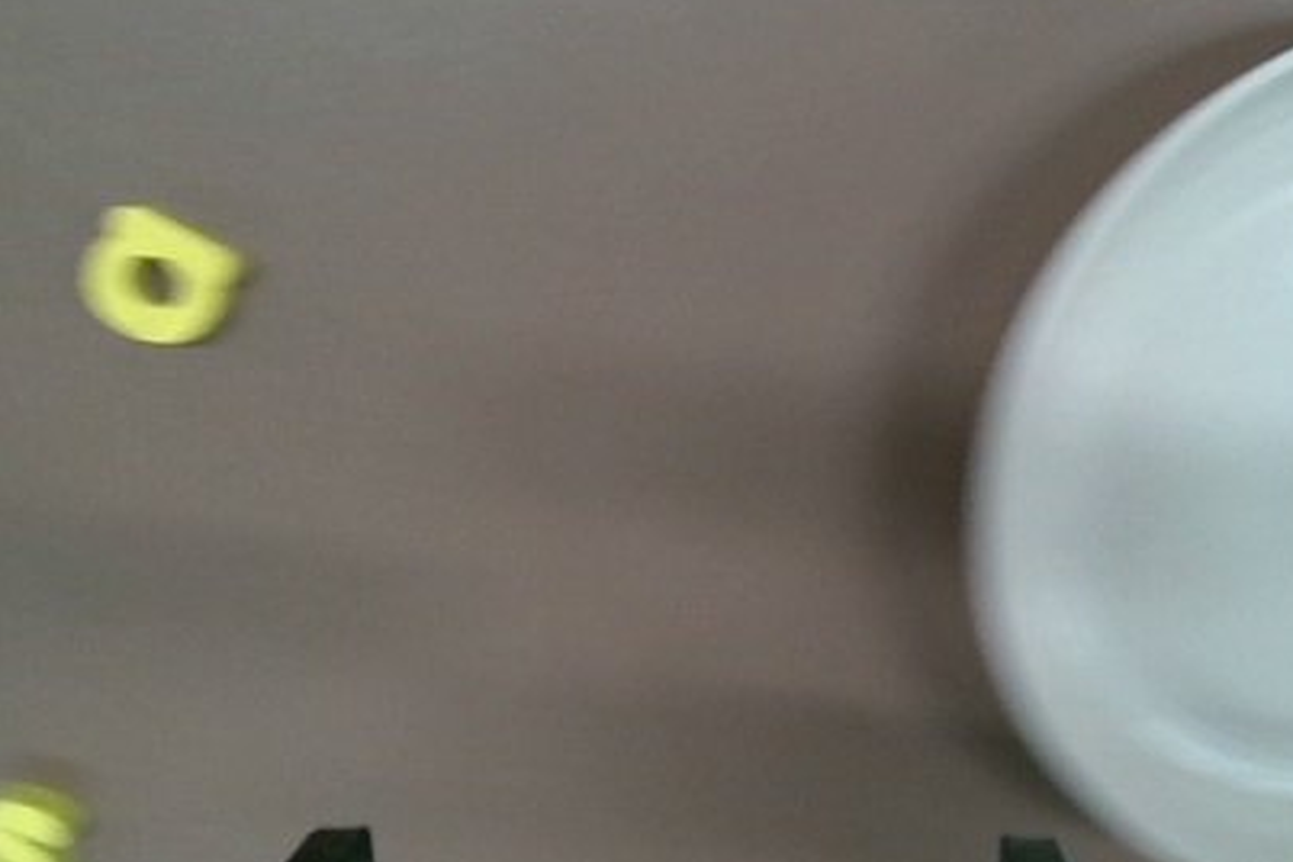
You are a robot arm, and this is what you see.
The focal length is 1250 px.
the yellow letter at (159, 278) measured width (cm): 2.8
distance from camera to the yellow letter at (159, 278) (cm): 25.7
